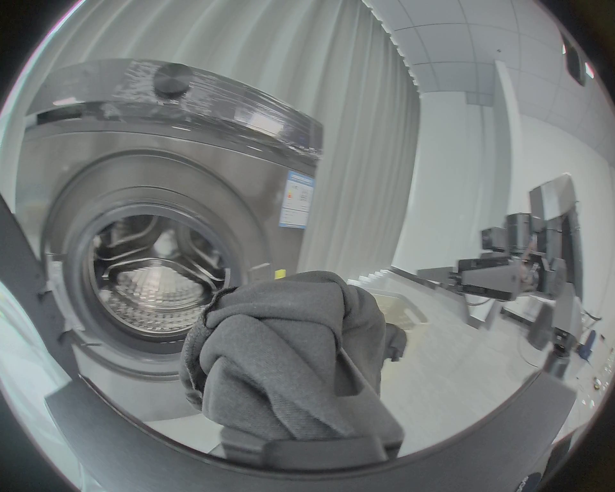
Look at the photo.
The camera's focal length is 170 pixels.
camera range to the spot at x=411, y=362: 0.69m
closer to viewer the spot at x=350, y=114 vs the label at x=295, y=200: The label at x=295, y=200
the spot at x=413, y=220/the spot at x=289, y=148 farther from lens: The spot at x=413, y=220
camera-to-spot at x=419, y=228 distance: 2.09m
depth of the spot at x=408, y=238: 2.20m
the label at x=295, y=200 to the spot at x=289, y=148 dist: 0.10m
the spot at x=407, y=186 distance from lens: 1.96m
